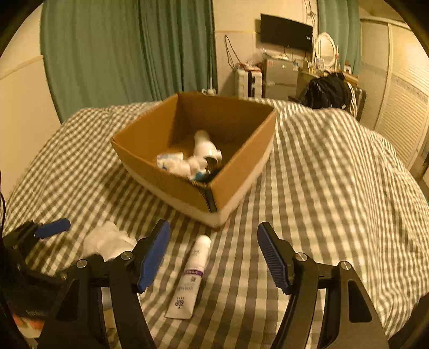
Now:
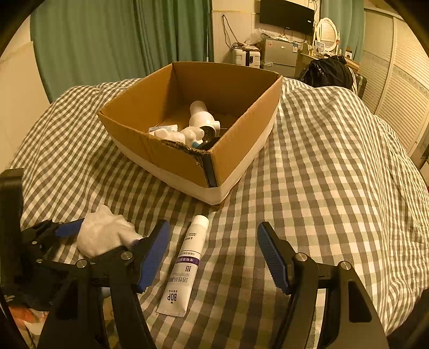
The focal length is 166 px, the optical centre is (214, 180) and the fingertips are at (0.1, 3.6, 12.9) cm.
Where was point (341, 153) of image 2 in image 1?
[331, 178]
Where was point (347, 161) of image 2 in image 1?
[336, 186]
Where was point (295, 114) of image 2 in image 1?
[291, 141]
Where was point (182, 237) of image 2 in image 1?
[188, 254]
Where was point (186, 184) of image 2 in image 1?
[190, 208]
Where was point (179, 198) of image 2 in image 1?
[184, 221]
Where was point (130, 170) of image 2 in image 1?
[139, 193]
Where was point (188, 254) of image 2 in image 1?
[193, 267]
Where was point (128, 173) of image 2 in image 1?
[138, 196]
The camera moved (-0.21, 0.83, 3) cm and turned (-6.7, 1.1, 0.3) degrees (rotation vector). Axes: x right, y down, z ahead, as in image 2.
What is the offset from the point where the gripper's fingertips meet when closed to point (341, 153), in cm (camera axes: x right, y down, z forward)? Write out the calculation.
In image 1: (331, 178)
Lens distortion: too large to triangulate
Estimated depth ≈ 17.8 cm
Right of the camera ≈ 17.7 cm
Down from the camera ≈ -3.8 cm
From the fingertips = (right, down, depth) - fingertips = (17.7, -3.8, 17.8) - (0.1, 3.6, 12.9) = (17.6, -7.4, 4.9) cm
Between the fingers? no
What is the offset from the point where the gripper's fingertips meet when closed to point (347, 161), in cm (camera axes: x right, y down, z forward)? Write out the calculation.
In image 1: (336, 186)
Lens distortion: too large to triangulate
Estimated depth ≈ 16.8 cm
Right of the camera ≈ 17.8 cm
Down from the camera ≈ -2.5 cm
From the fingertips = (right, down, depth) - fingertips = (17.8, -2.5, 16.8) - (0.1, 3.6, 12.9) = (17.7, -6.1, 3.9) cm
Between the fingers? no
